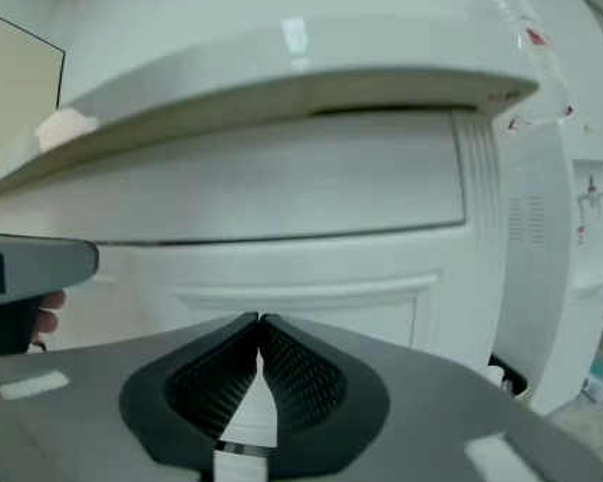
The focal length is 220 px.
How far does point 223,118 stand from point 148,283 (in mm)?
171

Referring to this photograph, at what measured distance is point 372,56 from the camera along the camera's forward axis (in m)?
0.100

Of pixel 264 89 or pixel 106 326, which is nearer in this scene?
pixel 264 89

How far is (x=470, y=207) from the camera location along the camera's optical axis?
0.165 meters

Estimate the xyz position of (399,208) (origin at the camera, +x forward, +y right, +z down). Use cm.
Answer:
(16.8, 7.8, -2.4)

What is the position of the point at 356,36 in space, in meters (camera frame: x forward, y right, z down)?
(0.098, 0.038, -0.120)

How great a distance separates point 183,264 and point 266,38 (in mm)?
189

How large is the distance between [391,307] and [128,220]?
0.255m

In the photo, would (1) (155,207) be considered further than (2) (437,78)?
Yes

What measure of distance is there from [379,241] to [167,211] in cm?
18.2

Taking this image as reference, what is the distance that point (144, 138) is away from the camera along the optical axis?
145 millimetres

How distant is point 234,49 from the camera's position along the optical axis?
101mm

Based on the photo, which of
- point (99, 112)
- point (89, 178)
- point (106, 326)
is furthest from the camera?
point (106, 326)

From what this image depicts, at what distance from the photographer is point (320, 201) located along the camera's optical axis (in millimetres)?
167

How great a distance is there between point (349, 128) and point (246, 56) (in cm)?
9.4

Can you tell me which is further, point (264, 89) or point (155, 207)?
point (155, 207)

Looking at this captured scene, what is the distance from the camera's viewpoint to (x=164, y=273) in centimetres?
18.0

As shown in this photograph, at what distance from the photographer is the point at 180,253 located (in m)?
0.176

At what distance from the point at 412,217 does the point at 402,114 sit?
0.084 meters

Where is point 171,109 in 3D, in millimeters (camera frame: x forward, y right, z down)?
(116, -88, -90)

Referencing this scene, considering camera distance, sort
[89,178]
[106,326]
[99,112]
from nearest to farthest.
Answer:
1. [99,112]
2. [89,178]
3. [106,326]

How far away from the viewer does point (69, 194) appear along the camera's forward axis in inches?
6.60

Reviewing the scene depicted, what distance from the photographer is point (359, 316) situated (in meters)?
0.184
